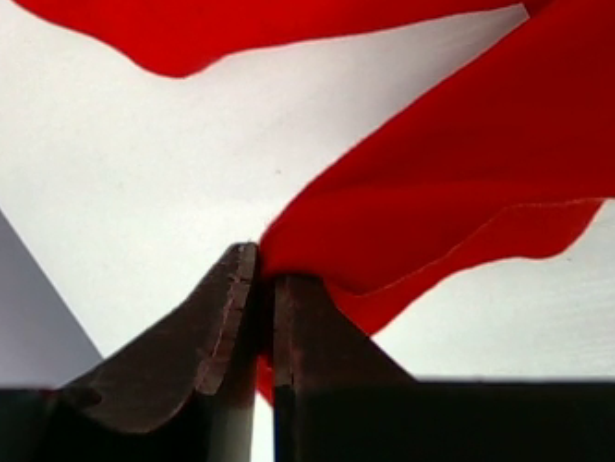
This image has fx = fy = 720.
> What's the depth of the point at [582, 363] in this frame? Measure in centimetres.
Around 23.1 centimetres
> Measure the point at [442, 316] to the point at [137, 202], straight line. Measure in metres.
Around 0.120 metres
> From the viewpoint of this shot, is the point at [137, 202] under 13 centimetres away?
No
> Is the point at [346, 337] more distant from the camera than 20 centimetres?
No
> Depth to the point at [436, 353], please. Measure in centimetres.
Around 25.4 centimetres
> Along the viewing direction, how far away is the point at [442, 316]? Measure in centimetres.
Around 24.4 centimetres
